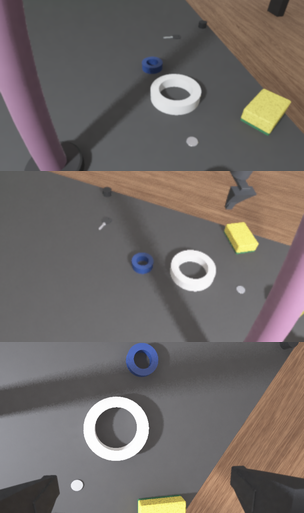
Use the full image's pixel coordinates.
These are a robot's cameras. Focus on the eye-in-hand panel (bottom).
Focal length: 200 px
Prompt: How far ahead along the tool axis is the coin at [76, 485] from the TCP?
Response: Approximately 8.9 inches.

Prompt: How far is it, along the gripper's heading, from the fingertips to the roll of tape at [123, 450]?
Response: Around 9.0 inches forward.

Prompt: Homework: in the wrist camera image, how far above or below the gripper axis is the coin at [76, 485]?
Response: Target offset 5.3 inches down.

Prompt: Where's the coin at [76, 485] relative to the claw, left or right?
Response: Looks like left.

